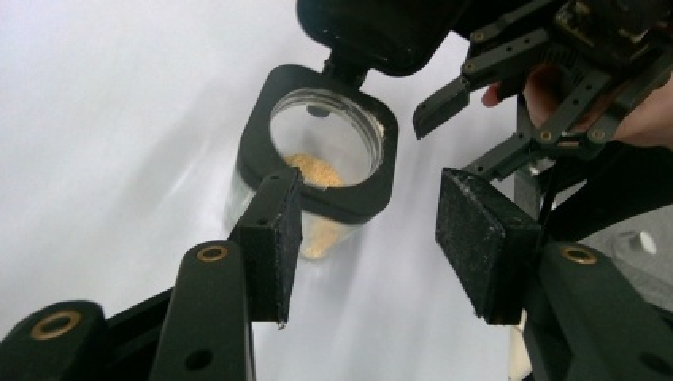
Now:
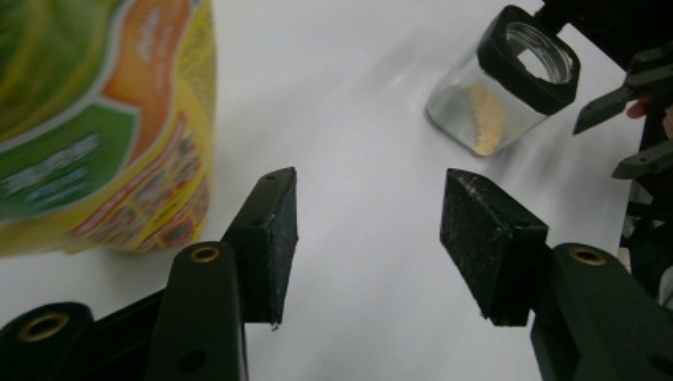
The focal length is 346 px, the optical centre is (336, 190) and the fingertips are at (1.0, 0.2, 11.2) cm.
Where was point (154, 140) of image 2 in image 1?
out of view
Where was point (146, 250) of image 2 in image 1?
out of view
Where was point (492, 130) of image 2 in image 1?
[319, 235]
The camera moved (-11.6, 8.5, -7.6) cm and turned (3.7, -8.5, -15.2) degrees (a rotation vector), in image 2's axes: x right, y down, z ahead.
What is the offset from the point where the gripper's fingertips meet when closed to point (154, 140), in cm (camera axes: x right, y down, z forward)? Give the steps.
Match in image 1: out of view, so can't triangulate
Depth by eye ≈ 10.2 cm
Right of the camera = (x - centre x) · depth / focal length = (154 - 336) · 10.2 / 346 = -5.4 cm
Down from the camera = (y - centre y) · depth / focal length = (140 - 190) · 10.2 / 346 = -1.5 cm
From the fingertips = (right, down, depth) - fingertips = (-5.4, -1.5, 10.2) - (1.0, 0.2, 11.2) = (-6.4, -1.7, -1.0) cm
Is that point where the fingertips would close? no
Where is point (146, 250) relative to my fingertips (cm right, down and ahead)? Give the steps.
Match in image 1: out of view, so can't triangulate
Depth by eye ≈ 17.3 cm
Right of the camera = (x - centre x) · depth / focal length = (146 - 336) · 17.3 / 346 = -9.5 cm
Down from the camera = (y - centre y) · depth / focal length = (250 - 190) · 17.3 / 346 = 3.0 cm
From the fingertips = (right, down, depth) - fingertips = (-9.5, 3.0, 17.3) - (1.0, 0.2, 11.2) = (-10.5, 2.8, 6.1) cm
Is that point where the fingertips would close? no
